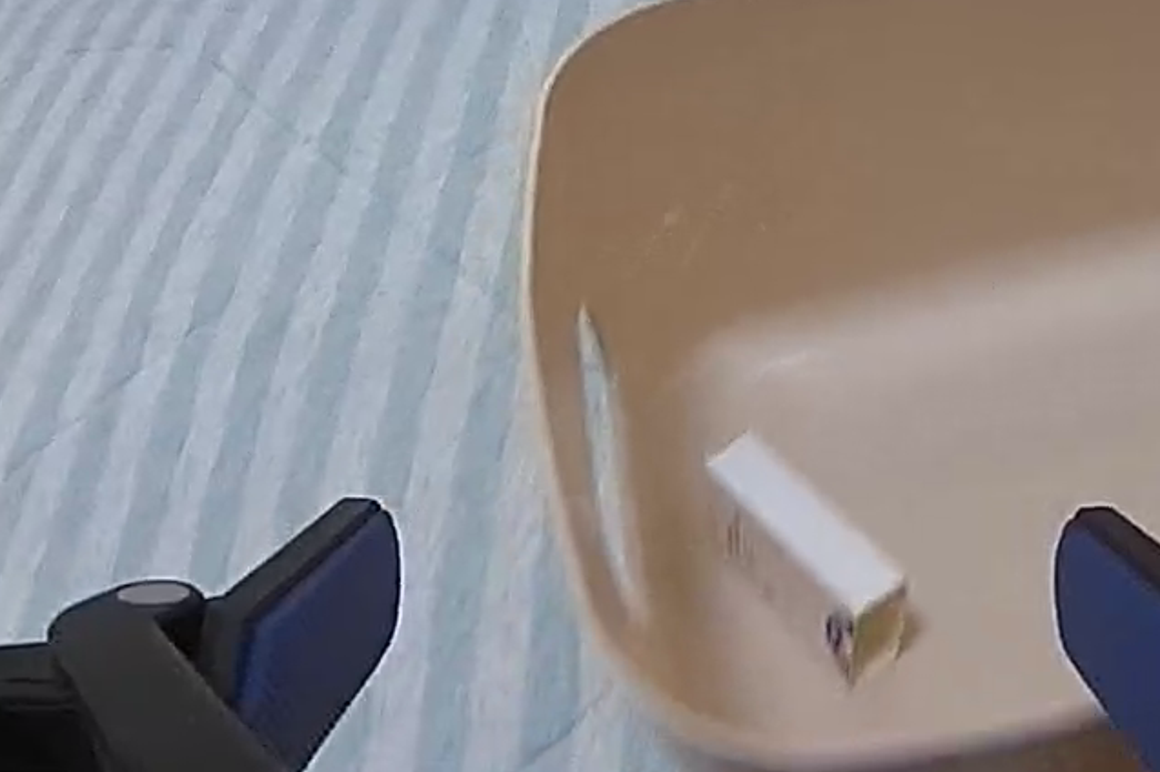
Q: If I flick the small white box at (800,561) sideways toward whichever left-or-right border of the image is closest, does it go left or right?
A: Right.
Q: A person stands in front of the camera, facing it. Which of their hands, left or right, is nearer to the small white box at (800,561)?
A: Left.
